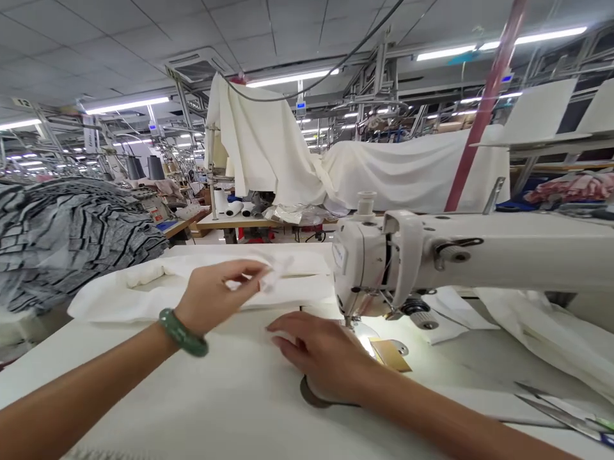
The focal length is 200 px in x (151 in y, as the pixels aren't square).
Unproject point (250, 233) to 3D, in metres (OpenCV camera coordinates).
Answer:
(-0.330, 0.025, 1.122)

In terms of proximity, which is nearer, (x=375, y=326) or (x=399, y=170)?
(x=375, y=326)

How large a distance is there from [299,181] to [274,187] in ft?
0.373

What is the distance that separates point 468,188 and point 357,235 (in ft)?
2.750

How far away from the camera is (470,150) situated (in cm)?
63.5

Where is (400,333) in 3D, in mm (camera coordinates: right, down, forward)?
(120, 185, 310)

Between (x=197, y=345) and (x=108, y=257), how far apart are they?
0.463 metres

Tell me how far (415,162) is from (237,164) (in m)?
0.647

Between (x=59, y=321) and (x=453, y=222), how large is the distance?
2.416 ft

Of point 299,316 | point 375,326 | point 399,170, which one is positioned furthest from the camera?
point 399,170

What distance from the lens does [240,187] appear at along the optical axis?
0.774 meters

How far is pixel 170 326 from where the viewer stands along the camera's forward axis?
16.3 cm

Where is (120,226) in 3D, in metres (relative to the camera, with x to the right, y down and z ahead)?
(-0.484, -0.013, 0.425)

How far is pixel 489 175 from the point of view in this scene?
0.805 m

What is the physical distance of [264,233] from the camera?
40.21 inches

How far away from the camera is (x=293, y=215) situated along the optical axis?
32.39 inches

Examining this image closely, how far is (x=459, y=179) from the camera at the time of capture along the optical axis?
0.685m

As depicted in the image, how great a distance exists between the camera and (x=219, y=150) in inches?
30.86

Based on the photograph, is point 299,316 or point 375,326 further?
point 375,326

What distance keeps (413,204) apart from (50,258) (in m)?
1.130

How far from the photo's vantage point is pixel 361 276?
0.195 m

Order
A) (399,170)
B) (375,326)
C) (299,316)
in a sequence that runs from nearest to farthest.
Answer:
(299,316) < (375,326) < (399,170)
